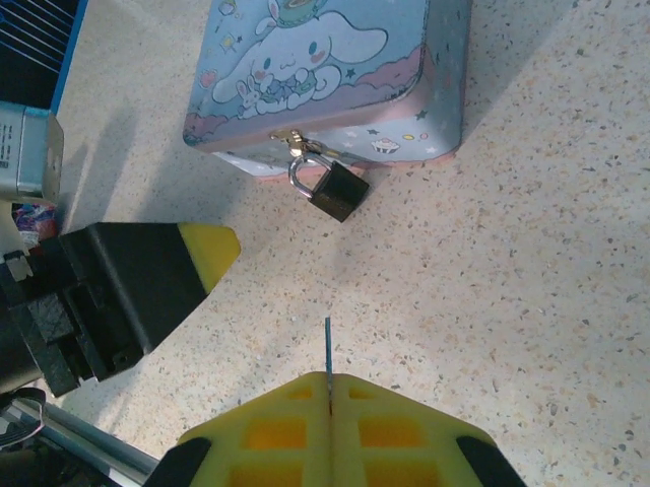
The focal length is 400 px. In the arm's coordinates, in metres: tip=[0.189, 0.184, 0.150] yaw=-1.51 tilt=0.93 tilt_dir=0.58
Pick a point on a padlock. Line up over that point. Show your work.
Padlock: at (339, 192)
Going straight down, the gripper lands at: (481, 383)
Error right in the image ≈ -0.068 m
Error up in the image ≈ 0.116 m
Image right, in the arm's axes = (cos(yaw), sin(yaw)) = (cos(-1.51), sin(-1.51)) = (0.061, -0.998)
Image up, in the arm's axes = (-sin(yaw), cos(yaw)) = (0.998, 0.061)
Move = error right * image right + error up * image up = -0.068 * (0.061, -0.998) + 0.116 * (0.998, 0.061) = (0.112, 0.075) m
Goal = tip + move = (0.189, 0.184) + (0.112, 0.075) = (0.301, 0.259) m
Length of the move = sqrt(0.112^2 + 0.075^2) = 0.135 m
Already lined up (within 0.02 m)? 0.135 >= 0.02, so no
